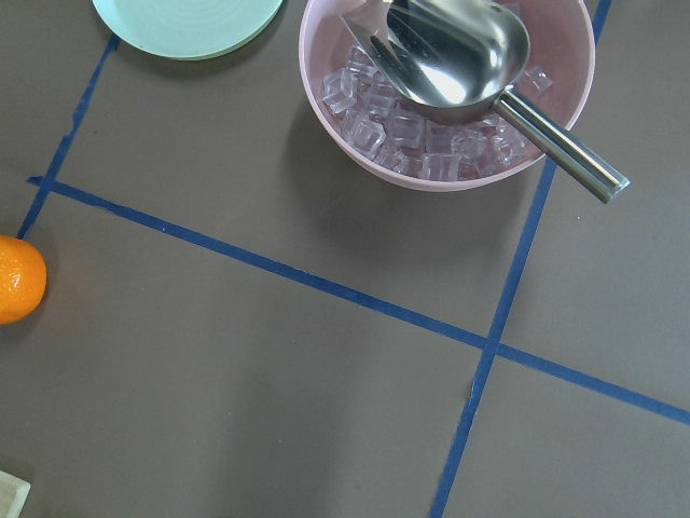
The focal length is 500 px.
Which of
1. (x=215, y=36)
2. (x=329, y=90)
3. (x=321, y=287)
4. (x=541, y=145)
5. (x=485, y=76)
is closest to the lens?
(x=541, y=145)

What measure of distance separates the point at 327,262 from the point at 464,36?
0.650 feet

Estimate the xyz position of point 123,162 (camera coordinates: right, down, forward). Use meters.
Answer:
(-0.193, -0.082, 0.433)

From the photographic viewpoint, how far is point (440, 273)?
40.9 centimetres

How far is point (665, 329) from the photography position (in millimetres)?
397

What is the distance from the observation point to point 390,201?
1.377 feet

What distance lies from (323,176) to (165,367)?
0.671 ft

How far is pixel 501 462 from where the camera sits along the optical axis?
1.266 ft

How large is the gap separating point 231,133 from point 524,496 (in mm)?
379

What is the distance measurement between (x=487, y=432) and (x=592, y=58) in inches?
11.10

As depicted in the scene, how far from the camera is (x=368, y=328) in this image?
40.4cm

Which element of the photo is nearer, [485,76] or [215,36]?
[485,76]

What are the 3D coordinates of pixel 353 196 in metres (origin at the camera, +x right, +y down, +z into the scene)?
(0.006, -0.051, 0.421)

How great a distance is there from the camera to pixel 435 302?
0.41m

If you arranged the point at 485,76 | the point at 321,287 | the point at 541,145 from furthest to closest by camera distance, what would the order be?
the point at 321,287 → the point at 485,76 → the point at 541,145

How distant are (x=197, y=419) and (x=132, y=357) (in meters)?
0.07

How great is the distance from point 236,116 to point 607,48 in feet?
1.08

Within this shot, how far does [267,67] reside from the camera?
0.44 meters

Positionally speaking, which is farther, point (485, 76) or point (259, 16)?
point (259, 16)

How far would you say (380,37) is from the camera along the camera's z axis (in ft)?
1.22

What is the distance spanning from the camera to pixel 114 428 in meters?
0.40

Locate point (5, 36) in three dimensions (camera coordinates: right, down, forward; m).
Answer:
(-0.313, -0.203, 0.455)
